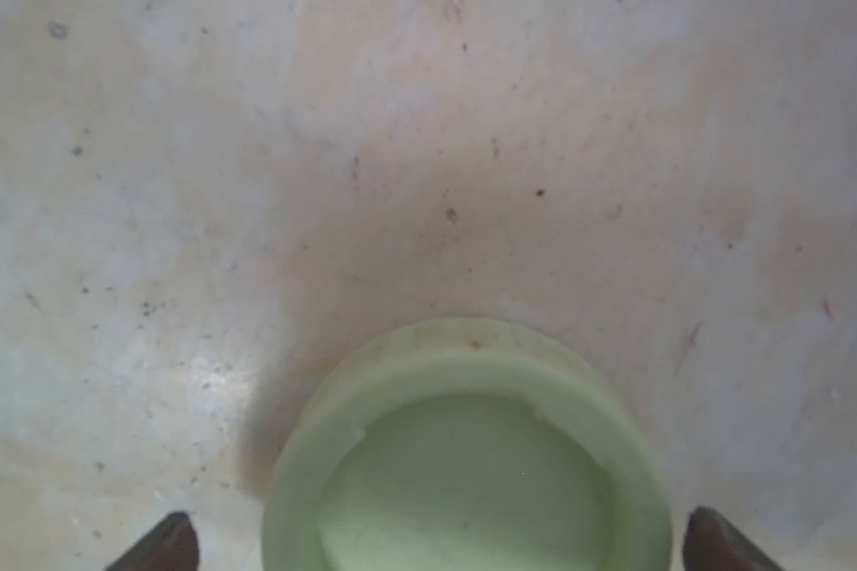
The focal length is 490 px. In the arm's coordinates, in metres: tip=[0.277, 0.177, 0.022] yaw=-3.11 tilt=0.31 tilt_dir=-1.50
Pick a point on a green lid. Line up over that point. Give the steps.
Green lid: pixel (467, 488)
Where the gripper would land: (446, 497)
Gap right in the image ~ 0.005 m
Gap up in the image ~ 0.002 m
Image right, in the arm's axes = (cos(yaw), sin(yaw)) = (cos(-3.11), sin(-3.11)) = (-1.000, -0.032)
Image up, in the arm's axes = (-sin(yaw), cos(yaw)) = (0.032, -1.000)
Move = gap right * image right + gap up * image up = 0.005 * (-1.000, -0.032) + 0.002 * (0.032, -1.000) = (-0.005, -0.002) m
Target = tip + move = (0.277, 0.177) + (-0.005, -0.002) = (0.272, 0.175) m
Distance to move = sqrt((-0.005)**2 + (-0.002)**2) = 0.005 m
Lined up already (within 0.02 m)? 0.005 < 0.02, so yes
